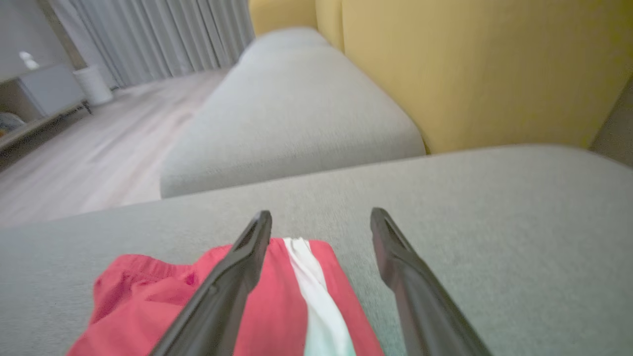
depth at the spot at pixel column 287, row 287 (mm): 142
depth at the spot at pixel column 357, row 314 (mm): 141
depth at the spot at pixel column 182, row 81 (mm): 2770
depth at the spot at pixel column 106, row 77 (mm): 2912
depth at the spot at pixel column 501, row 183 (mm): 263
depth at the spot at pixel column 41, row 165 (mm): 1503
